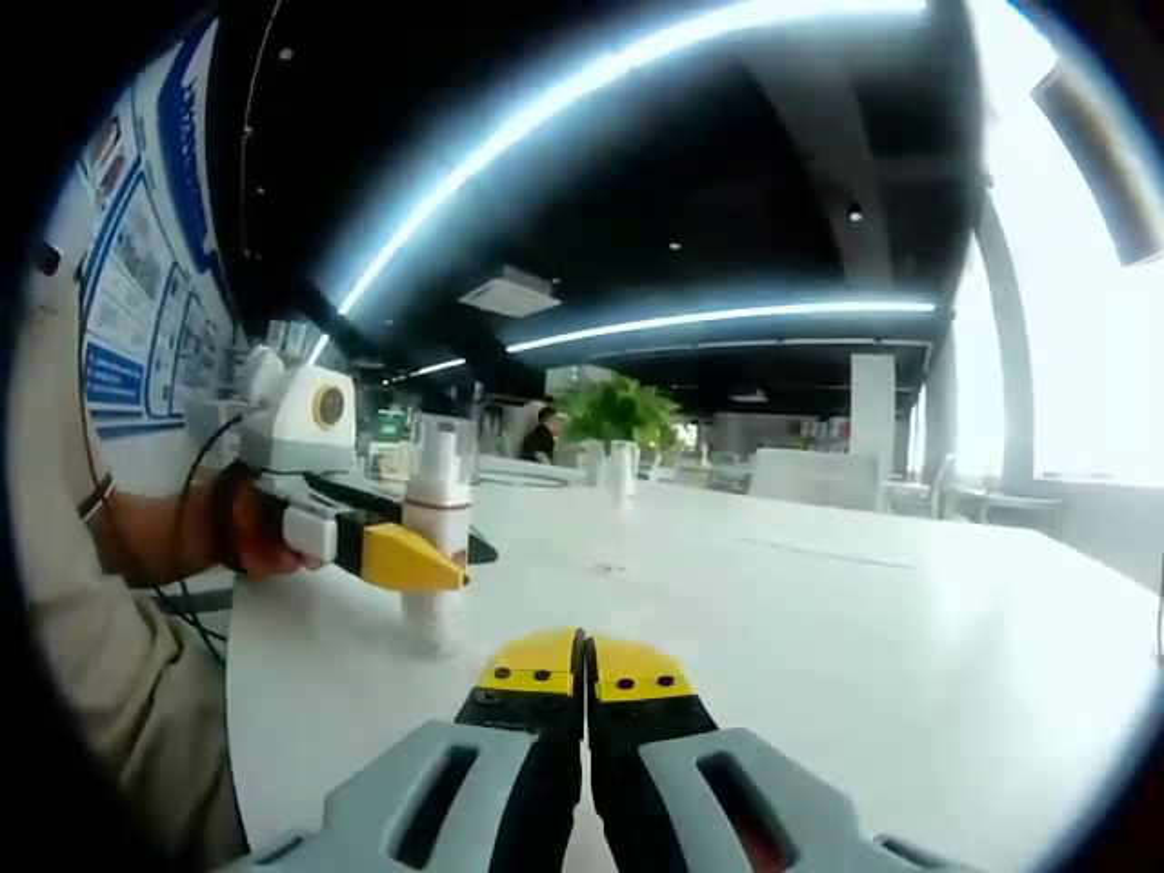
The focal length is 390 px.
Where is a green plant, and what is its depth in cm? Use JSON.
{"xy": [608, 410], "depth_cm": 97.6}
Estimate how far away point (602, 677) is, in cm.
7.9
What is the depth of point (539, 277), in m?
3.74
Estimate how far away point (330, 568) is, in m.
0.24
